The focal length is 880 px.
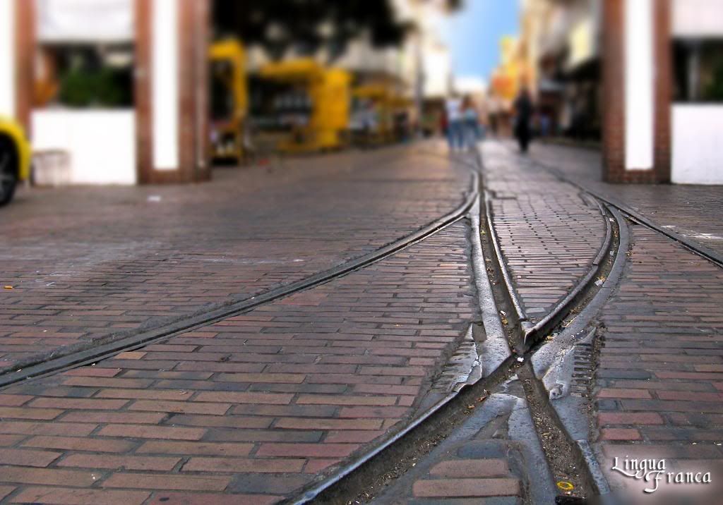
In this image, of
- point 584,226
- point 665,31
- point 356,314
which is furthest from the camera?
point 665,31

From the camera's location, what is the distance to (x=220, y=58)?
2242 cm

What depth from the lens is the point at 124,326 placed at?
203 inches

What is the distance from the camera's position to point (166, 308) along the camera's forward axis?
560 cm

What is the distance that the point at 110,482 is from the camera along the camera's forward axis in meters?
3.07

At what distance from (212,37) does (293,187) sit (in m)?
13.1

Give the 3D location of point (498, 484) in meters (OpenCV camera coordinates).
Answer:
(0.47, 0.79, 3.00)

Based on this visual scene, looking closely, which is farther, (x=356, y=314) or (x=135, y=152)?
(x=135, y=152)

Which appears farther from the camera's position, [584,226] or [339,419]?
[584,226]

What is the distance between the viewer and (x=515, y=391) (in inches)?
155

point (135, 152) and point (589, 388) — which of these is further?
point (135, 152)

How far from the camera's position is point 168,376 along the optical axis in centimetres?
424

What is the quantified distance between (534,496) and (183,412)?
1.57m

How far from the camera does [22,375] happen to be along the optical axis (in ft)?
13.9

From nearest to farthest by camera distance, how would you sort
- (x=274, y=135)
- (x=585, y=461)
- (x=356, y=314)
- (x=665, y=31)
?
(x=585, y=461) → (x=356, y=314) → (x=665, y=31) → (x=274, y=135)

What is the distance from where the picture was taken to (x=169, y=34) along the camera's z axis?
1529cm

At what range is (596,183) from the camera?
13.5 meters

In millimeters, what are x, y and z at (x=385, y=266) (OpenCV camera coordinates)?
(191, 108, 6891)

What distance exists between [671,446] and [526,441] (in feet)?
1.72

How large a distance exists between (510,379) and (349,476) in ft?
4.18

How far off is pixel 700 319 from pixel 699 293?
0.69 m

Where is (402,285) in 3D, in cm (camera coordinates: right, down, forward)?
(29, 23, 615)

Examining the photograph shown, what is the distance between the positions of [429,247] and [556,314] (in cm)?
268
